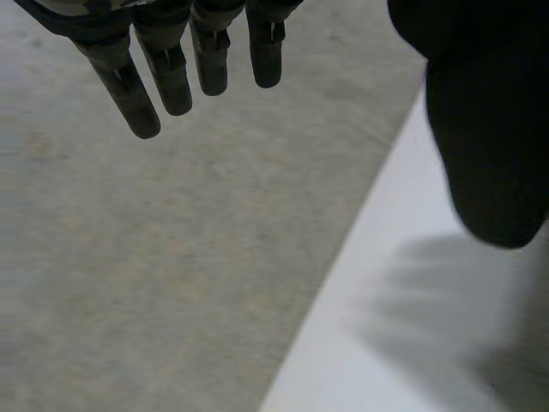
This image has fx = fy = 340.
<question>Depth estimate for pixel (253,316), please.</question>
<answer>The depth is 43.5 centimetres.</answer>
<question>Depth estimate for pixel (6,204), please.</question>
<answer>The depth is 41.5 centimetres.</answer>
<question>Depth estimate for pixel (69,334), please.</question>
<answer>The depth is 40.7 centimetres.</answer>
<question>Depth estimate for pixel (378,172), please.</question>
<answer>The depth is 47.8 centimetres.</answer>
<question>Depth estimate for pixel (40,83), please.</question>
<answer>The depth is 43.7 centimetres.</answer>
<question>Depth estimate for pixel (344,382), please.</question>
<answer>The depth is 24.9 centimetres.</answer>
